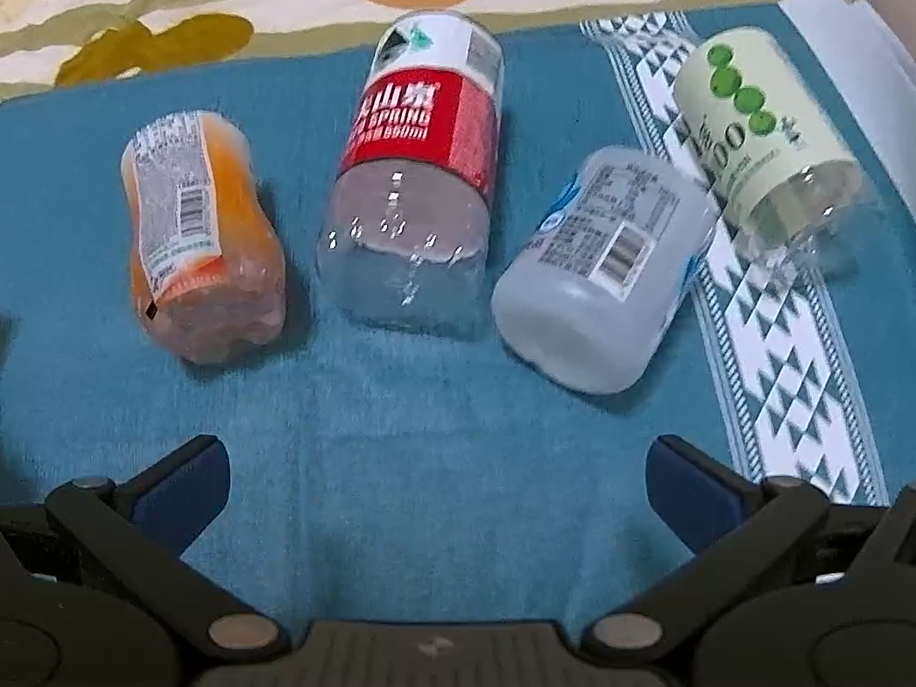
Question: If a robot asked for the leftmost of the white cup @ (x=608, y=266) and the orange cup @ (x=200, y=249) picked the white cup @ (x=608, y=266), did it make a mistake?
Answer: yes

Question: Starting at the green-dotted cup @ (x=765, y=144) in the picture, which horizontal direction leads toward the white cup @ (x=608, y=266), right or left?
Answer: left

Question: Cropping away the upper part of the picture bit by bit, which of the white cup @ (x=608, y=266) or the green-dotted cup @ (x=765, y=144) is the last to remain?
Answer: the white cup

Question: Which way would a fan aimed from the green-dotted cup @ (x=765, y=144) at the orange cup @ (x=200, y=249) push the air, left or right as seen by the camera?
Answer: left

